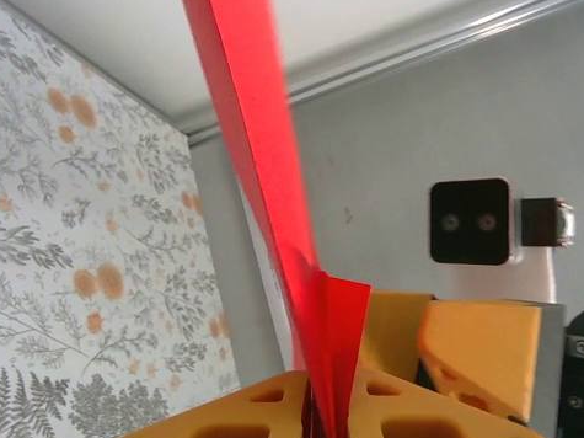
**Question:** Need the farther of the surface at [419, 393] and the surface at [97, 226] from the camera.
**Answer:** The surface at [97, 226], I'd say.

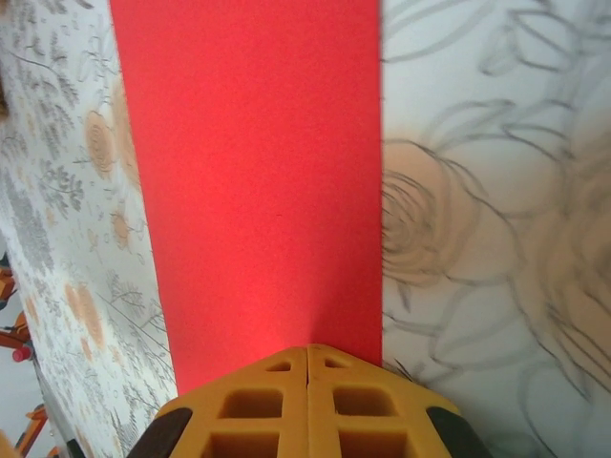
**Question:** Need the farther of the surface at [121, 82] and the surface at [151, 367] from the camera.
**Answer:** The surface at [151, 367], I'd say.

